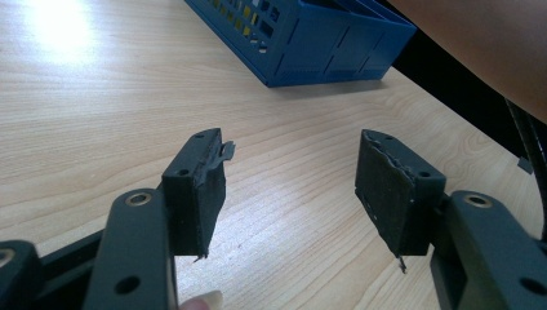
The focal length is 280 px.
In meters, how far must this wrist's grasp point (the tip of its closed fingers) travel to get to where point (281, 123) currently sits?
0.159

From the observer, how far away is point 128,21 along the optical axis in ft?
0.964

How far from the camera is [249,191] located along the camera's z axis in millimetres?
192

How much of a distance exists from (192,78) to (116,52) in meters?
0.069

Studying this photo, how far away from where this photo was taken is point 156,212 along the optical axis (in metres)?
0.068

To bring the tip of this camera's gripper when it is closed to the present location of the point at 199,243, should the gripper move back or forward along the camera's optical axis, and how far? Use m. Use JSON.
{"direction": "back", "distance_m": 0.026}

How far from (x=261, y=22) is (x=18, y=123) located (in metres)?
0.221

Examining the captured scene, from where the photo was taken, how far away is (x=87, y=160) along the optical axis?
16.4 cm

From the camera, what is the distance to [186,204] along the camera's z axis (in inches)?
3.01

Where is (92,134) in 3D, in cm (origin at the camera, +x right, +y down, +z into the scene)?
(-11.6, -1.3, 17.7)

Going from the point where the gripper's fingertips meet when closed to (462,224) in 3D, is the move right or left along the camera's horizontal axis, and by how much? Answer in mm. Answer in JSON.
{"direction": "right", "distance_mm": 39}

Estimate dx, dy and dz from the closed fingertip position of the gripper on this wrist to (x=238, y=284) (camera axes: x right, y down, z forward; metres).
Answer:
(-0.023, 0.072, 0.038)

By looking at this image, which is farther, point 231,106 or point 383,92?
point 383,92

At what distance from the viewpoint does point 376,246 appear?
19.9cm

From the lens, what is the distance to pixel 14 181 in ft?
0.465

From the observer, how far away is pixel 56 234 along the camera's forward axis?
0.431 ft

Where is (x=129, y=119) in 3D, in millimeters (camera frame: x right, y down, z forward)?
(-102, -25, 198)

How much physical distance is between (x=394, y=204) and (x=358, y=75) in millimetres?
351

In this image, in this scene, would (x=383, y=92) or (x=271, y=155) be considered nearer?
(x=271, y=155)

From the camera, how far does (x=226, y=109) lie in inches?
9.77

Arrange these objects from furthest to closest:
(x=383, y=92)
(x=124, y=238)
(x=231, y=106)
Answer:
1. (x=383, y=92)
2. (x=231, y=106)
3. (x=124, y=238)

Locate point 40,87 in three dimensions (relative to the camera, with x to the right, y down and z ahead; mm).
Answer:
(-159, -46, 189)

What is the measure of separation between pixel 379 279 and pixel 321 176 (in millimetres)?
87

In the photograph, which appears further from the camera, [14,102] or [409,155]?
[14,102]

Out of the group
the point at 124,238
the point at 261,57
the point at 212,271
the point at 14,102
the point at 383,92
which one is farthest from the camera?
the point at 383,92

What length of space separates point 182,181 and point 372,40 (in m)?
0.353

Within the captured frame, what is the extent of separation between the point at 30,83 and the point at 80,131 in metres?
0.056
